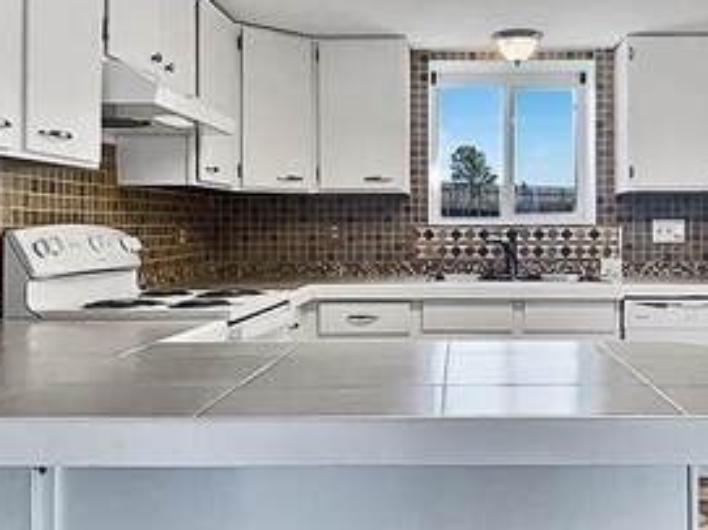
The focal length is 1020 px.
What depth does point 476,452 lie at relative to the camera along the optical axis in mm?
1270

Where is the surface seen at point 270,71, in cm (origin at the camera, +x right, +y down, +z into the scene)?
(-39, -90, 473)

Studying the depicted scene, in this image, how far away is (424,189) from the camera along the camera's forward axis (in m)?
5.37

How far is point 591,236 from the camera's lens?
5.31m

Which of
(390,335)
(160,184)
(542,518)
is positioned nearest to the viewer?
(542,518)

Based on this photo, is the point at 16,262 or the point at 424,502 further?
the point at 16,262

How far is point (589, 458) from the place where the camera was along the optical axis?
127 cm

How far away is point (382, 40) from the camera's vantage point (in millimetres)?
4894

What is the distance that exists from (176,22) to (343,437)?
2.61 meters

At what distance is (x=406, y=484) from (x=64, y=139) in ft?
4.68

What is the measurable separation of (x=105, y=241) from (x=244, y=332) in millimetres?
649

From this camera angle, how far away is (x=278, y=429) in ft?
4.23

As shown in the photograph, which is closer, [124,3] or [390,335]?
[124,3]

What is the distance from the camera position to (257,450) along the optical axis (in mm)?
1289

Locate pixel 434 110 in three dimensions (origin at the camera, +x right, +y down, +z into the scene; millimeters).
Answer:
(430, -820, 5365)

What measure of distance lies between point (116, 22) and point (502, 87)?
2.86m

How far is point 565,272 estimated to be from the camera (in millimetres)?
5281

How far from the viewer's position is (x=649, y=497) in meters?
1.55

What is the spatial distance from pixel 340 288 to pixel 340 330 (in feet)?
0.63

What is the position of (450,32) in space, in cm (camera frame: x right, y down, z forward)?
(46, -110, 475)

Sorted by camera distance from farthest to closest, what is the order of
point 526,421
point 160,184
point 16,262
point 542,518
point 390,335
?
point 390,335, point 160,184, point 16,262, point 542,518, point 526,421

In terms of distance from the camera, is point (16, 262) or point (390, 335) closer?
point (16, 262)

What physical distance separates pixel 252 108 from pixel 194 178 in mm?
926
